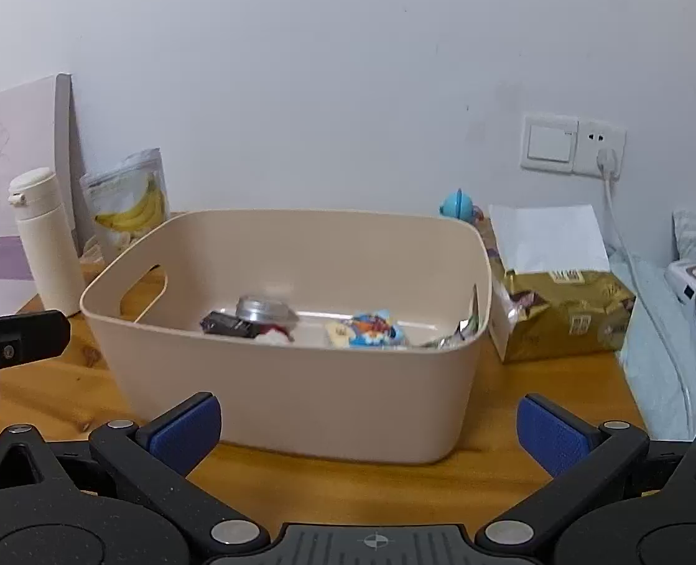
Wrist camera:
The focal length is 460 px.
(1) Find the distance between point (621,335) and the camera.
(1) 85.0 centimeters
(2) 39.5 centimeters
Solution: (2)
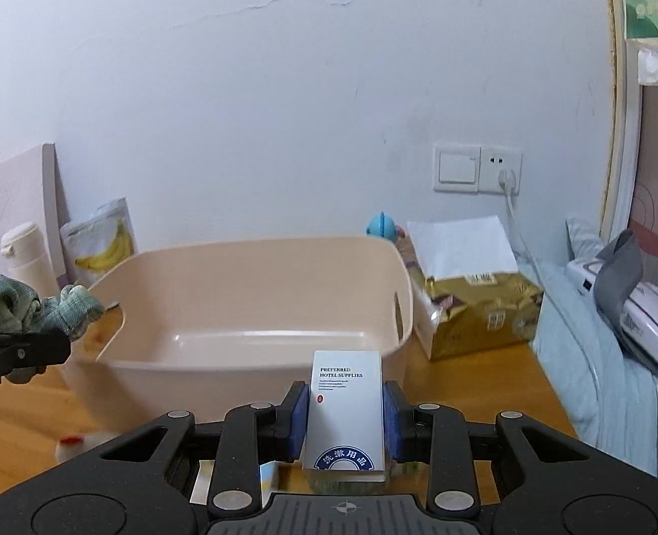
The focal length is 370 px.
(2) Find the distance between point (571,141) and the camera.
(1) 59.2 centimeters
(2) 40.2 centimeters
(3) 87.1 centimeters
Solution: (1)
